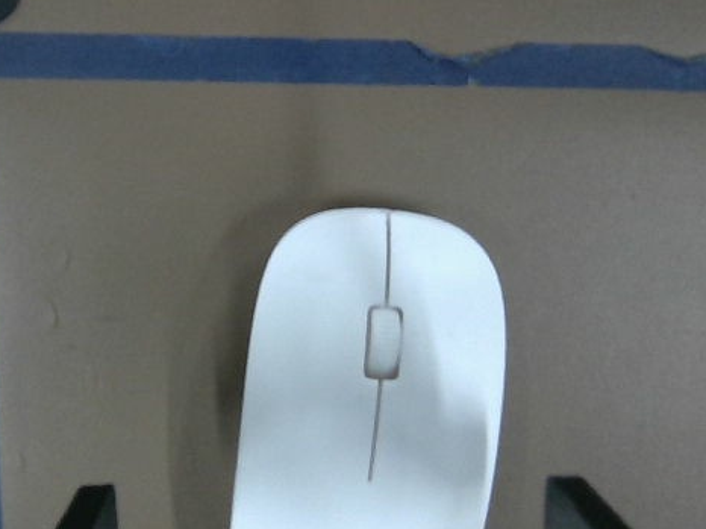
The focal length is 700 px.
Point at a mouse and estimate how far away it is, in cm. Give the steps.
Pixel: (368, 408)
Endpoints: (243, 401), (499, 428)
Size in pixels = √((499 − 243)² + (428 − 401)²) = 257 px
Actual size ≈ 5.8 cm
Depth = focal length × actual size ÷ size in pixels = 700 × 5.8 ÷ 257 = 15.8 cm
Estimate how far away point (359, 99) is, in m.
0.160
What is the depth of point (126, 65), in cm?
15.7
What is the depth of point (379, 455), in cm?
15.8
